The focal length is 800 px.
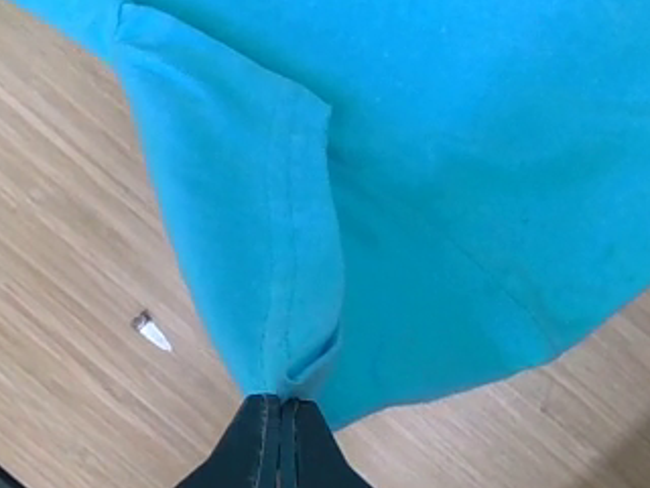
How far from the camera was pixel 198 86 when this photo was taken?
29.1 centimetres

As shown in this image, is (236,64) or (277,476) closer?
(277,476)

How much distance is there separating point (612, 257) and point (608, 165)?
0.033 m

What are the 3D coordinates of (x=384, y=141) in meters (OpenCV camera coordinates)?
(0.022, -0.037, 0.301)

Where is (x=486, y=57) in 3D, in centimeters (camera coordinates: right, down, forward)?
(5.6, -6.5, 28.9)

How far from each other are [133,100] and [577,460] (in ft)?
0.718

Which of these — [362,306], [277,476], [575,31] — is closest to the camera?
[277,476]

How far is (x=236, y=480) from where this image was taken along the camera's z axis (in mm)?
97

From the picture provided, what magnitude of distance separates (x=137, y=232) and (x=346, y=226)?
0.083 metres

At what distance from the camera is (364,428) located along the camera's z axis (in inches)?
12.40

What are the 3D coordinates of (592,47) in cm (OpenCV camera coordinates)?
(9.1, -6.6, 28.2)

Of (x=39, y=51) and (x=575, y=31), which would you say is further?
(x=39, y=51)

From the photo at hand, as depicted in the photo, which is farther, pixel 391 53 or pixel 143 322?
pixel 143 322

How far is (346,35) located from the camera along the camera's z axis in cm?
29.5

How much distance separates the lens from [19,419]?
0.331 meters

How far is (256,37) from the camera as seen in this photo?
0.979 feet

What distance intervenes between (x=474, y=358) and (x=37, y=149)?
7.43 inches

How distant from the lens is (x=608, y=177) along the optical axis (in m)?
0.289

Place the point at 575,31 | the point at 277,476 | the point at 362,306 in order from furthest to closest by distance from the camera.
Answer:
the point at 362,306, the point at 575,31, the point at 277,476

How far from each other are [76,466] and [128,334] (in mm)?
65

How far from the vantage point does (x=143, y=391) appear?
0.323 metres

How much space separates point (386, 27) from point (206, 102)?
0.070 metres

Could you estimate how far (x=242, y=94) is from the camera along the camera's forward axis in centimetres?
29.2
